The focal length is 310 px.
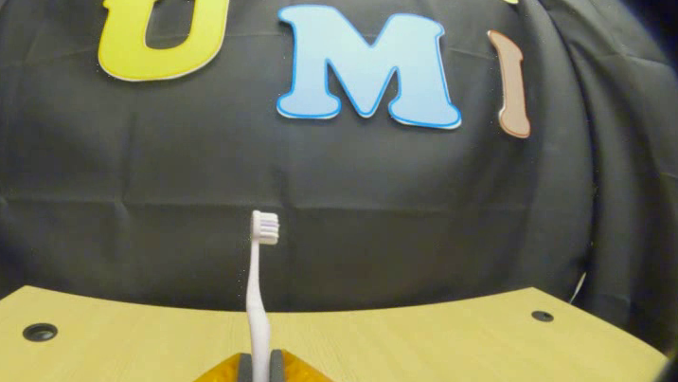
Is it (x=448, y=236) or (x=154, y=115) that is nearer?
(x=154, y=115)

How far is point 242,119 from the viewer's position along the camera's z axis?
57.3cm

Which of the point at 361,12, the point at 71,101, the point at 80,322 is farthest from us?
the point at 361,12

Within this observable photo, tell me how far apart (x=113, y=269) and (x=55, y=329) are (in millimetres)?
238

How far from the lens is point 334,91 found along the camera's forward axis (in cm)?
63.9

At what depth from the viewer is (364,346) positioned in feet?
1.21

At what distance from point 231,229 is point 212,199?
78 millimetres

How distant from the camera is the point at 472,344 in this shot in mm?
374

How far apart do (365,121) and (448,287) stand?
0.50 meters

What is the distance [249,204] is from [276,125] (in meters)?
0.19

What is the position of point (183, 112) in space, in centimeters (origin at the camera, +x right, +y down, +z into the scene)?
(-30.1, -18.9, 53.4)

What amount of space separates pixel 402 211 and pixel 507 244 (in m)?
0.38

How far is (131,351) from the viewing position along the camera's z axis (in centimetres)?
26.1

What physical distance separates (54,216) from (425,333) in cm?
76.3

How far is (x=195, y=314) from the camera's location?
406mm

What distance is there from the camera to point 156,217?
1.673 feet

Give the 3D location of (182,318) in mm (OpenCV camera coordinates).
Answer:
(-233, 226, 383)

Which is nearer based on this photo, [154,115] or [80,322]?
[80,322]

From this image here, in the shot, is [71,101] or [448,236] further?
[448,236]

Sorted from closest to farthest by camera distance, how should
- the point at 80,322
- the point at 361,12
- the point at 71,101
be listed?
the point at 80,322, the point at 71,101, the point at 361,12

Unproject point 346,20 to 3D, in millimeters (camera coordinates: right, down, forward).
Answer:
(52, -477, 648)

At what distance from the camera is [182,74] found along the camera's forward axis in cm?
53.4

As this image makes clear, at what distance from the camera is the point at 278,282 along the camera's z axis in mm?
579
